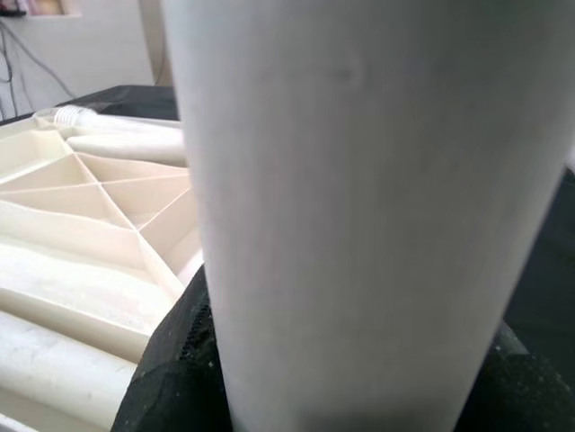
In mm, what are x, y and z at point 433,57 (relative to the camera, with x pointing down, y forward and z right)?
(-17, 40, 16)

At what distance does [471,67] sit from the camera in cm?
4.1

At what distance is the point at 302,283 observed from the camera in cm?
5.3

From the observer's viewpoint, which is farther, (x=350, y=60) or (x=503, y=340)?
(x=503, y=340)

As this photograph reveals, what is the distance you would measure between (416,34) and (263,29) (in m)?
0.017

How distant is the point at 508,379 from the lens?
59mm

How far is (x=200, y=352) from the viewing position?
6.1cm

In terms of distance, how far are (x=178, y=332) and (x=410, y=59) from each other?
0.179 ft

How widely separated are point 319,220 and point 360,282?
11 millimetres

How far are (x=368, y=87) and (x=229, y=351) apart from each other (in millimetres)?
43

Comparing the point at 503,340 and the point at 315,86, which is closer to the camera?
the point at 315,86

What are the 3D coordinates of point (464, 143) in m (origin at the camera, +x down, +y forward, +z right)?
(-0.008, 0.044, 0.022)

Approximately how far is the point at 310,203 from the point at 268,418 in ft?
0.115

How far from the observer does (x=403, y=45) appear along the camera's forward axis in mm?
40

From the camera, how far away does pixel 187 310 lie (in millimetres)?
66

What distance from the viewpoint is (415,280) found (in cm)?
5.2

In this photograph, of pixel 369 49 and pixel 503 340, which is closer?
pixel 369 49

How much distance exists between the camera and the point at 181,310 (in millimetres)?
67

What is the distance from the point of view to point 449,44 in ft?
0.130

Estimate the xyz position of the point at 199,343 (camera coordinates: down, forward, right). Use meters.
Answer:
(0.022, 0.061, -0.015)
